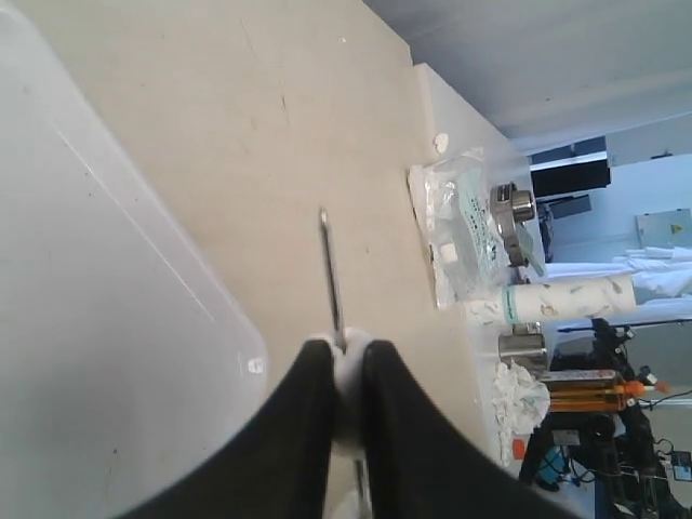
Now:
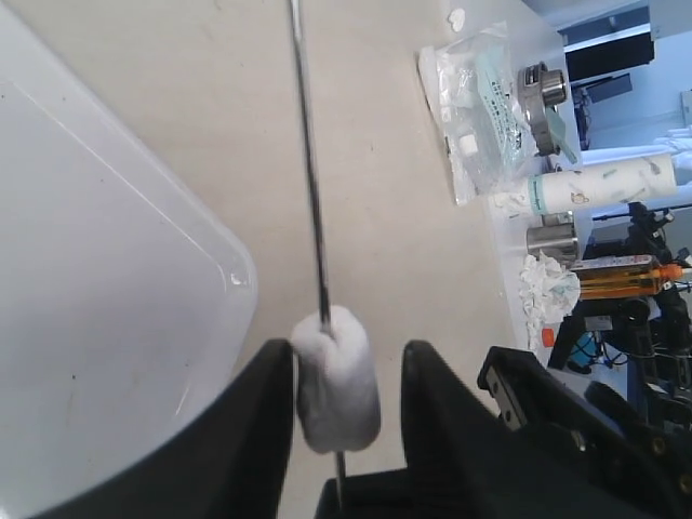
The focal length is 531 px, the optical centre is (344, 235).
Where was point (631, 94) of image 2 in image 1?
[591, 214]
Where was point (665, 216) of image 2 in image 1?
[626, 333]
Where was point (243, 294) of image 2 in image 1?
[255, 382]
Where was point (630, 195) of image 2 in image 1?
[595, 311]
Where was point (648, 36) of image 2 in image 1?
[604, 162]
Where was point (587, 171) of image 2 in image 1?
[555, 285]
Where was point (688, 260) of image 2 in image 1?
[649, 377]
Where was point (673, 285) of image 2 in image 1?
[636, 403]
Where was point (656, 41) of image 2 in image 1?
[613, 168]
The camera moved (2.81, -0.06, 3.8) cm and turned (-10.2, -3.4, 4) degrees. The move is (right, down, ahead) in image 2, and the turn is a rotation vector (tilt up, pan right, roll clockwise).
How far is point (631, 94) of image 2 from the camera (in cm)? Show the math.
In image 1: (591, 214)
Lens distortion: small
With the camera's turn undone = (591, 214) rotated by (10.2, 3.4, -4) degrees = (632, 96)
Parallax in y = 96 - 94 = 2 px, too small to triangulate
Estimated depth ≈ 538.2 cm
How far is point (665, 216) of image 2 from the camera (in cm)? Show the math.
In image 1: (626, 333)
Lens distortion: small
With the camera's turn undone = (626, 333) rotated by (10.2, 3.4, -4) degrees = (667, 218)
Parallax in x = 667 - 665 = 2 px, too small to triangulate
Estimated depth ≈ 193.8 cm
